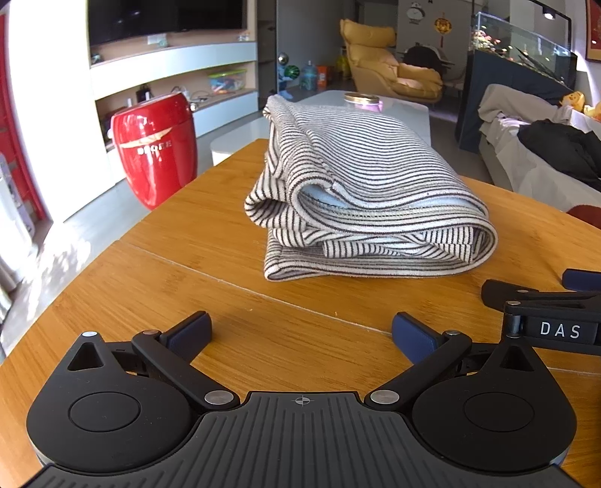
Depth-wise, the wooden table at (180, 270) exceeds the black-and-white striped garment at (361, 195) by 40 millimetres.
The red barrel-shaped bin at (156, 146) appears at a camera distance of 661 millimetres.
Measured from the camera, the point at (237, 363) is 140 millimetres away.
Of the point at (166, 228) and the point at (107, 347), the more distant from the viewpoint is the point at (166, 228).
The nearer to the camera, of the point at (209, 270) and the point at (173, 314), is the point at (173, 314).
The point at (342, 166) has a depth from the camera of 163 millimetres.
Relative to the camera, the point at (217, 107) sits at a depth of 2070 millimetres.
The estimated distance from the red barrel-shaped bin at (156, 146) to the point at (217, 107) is 1702 millimetres.
